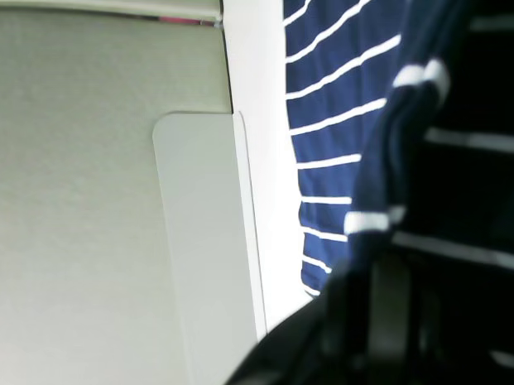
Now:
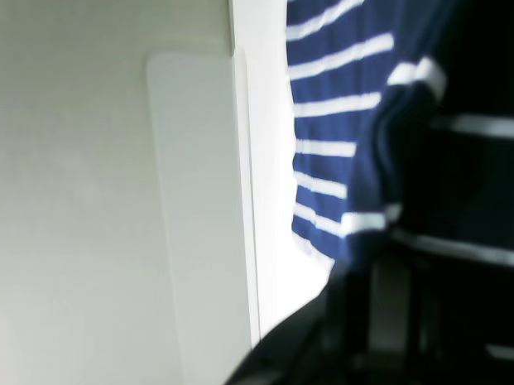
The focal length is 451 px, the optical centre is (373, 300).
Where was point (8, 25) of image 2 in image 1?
[24, 100]
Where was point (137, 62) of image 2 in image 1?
[144, 126]
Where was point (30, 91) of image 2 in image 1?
[44, 159]
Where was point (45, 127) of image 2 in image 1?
[58, 192]
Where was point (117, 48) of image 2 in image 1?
[126, 114]
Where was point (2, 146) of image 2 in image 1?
[18, 211]
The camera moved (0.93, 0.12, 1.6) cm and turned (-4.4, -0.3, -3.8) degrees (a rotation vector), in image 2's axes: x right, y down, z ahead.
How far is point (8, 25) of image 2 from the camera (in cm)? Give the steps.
In image 1: (24, 100)
Lens distortion: too large to triangulate
Estimated depth: about 41.6 cm
